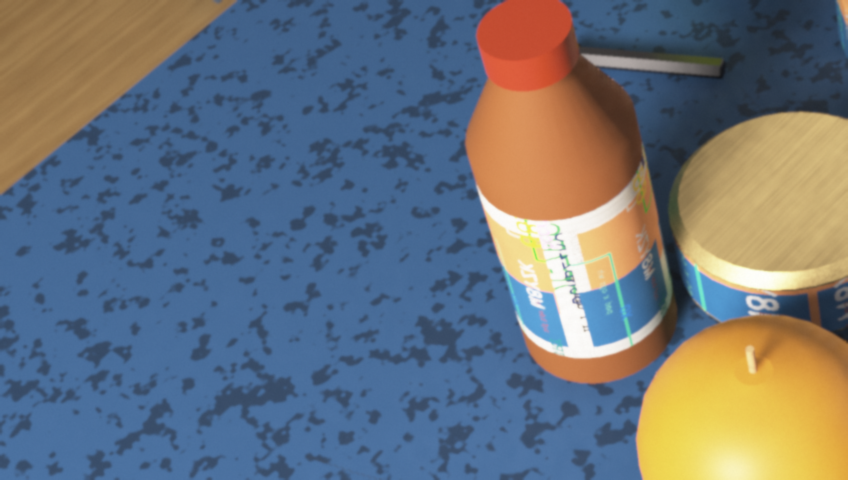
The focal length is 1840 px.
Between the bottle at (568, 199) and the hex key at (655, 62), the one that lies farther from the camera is the hex key.
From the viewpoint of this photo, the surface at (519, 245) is 60.8cm away.
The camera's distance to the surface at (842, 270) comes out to 61.9cm.
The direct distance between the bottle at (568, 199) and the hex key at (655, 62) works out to 18.0cm.
